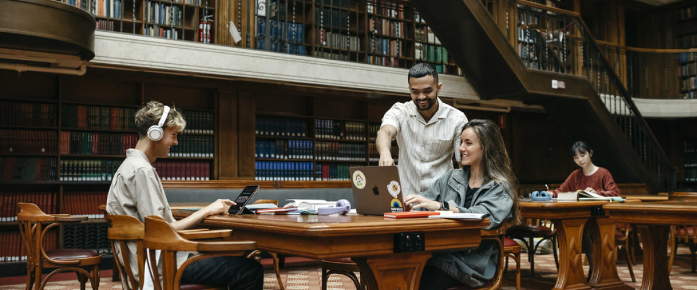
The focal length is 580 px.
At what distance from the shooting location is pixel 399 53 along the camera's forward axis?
8484 millimetres

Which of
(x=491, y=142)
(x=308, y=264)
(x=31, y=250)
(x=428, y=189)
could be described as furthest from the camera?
(x=308, y=264)

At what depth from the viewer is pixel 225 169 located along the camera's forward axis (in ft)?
22.8

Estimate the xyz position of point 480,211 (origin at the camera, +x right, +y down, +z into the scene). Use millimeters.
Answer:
(533, 271, 2338)

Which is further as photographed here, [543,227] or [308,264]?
[308,264]

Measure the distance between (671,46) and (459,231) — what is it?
35.5ft

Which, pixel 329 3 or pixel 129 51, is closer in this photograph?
pixel 129 51

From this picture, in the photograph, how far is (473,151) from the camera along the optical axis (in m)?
2.55

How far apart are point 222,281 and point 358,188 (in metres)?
0.65

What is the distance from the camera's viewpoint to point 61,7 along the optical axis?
15.7 feet

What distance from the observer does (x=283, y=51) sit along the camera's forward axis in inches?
293

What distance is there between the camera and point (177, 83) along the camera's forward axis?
6797mm

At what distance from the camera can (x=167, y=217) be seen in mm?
2447

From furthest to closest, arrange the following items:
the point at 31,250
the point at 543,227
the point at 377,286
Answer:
the point at 543,227, the point at 31,250, the point at 377,286

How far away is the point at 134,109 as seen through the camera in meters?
6.67

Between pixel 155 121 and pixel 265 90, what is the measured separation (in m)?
4.71

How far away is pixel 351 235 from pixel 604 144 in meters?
7.34

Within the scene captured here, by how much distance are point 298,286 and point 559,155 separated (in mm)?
6803

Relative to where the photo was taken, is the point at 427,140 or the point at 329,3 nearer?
the point at 427,140

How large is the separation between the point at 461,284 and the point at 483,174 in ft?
1.68

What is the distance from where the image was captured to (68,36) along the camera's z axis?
482 cm

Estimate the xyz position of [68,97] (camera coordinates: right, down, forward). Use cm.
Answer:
(-309, -53, 639)

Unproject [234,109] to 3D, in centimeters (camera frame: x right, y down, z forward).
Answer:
(-139, -43, 707)
